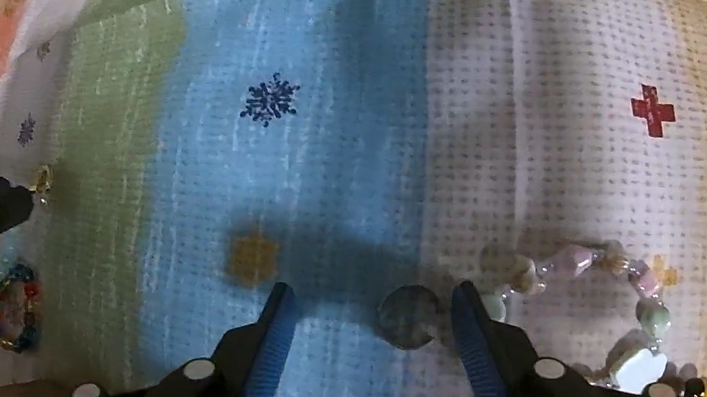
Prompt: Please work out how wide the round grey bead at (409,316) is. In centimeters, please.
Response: 2.1 cm

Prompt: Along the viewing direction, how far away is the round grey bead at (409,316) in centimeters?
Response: 12.4 cm

